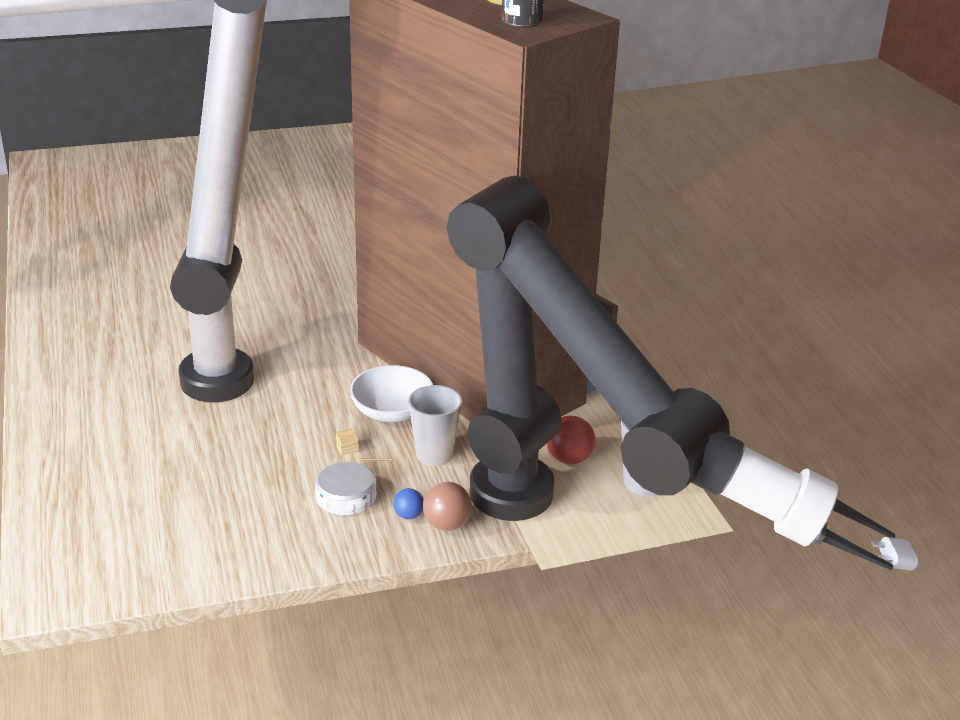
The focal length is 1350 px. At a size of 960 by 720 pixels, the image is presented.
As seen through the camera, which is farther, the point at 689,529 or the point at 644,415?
the point at 689,529

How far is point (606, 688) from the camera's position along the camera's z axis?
256.5 centimetres

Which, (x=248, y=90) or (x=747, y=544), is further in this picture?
(x=747, y=544)

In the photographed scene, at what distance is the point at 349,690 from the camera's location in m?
2.543

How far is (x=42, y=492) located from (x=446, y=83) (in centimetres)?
80.1

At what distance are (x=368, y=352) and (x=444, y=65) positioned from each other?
0.577 meters

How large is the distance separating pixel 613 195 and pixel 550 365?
2384 millimetres

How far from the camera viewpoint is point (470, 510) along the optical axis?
1832 mm

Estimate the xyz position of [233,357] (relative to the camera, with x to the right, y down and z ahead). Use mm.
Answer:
(-382, -4, 2087)

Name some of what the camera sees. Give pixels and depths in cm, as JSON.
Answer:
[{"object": "cup", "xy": [434, 423], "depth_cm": 191.2}, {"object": "ball", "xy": [447, 506], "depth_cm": 180.7}]

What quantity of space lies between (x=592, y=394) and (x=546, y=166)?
46.6 cm

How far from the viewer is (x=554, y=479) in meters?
1.948

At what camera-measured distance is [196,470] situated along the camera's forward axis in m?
1.943

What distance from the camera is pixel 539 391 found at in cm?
184.6

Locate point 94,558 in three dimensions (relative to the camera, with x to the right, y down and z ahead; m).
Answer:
(-0.510, 0.263, 1.783)

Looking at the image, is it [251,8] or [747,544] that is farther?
[747,544]

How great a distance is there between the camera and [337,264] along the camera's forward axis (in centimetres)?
245.0

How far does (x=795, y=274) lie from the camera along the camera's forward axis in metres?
3.910
